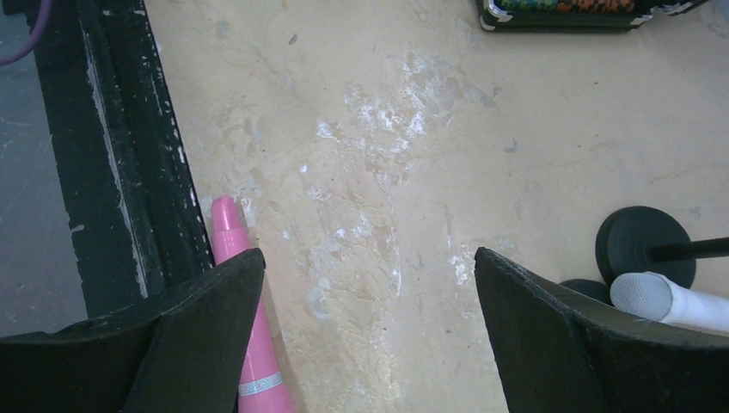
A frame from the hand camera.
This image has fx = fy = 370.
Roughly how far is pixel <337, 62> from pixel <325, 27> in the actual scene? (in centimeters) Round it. About 5 centimeters, straight-line.
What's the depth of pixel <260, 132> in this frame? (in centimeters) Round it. I'd say 39 centimeters.
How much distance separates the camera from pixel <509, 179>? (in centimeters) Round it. 41 centimeters, roughly.
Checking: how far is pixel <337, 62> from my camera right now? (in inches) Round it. Roughly 16 inches.
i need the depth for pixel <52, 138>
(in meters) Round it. Looks like 0.35 meters.
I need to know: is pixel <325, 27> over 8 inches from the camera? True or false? True.
